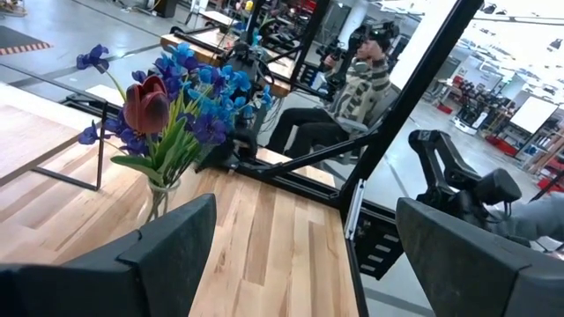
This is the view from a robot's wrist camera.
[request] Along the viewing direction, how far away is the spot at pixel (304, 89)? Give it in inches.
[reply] about 71.5in
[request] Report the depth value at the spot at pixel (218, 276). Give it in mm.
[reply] about 470mm
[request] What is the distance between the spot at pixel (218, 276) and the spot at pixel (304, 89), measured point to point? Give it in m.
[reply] about 1.513m
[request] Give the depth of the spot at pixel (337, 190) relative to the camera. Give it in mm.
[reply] about 820mm
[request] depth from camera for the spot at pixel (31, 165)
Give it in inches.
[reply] about 13.1in
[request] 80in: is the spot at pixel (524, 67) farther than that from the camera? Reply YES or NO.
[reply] YES
